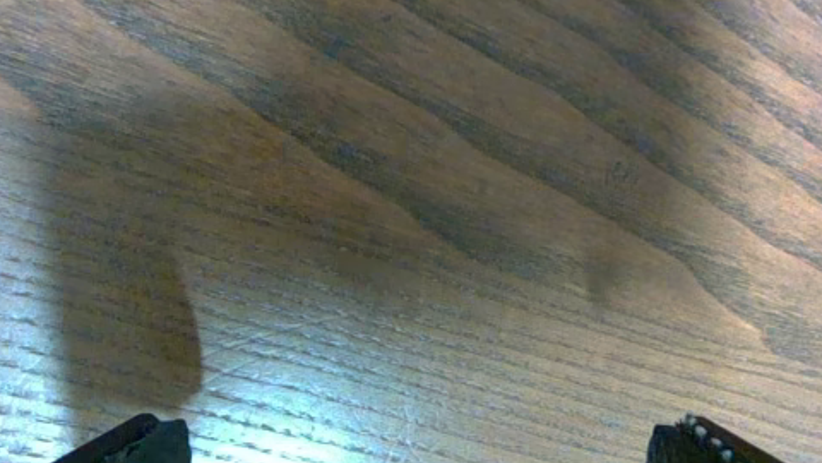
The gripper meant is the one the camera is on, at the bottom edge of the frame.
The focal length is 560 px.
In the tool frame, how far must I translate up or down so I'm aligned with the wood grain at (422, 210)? Move the gripper 1.2 inches up.
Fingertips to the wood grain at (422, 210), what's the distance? I estimate 1.7 inches.
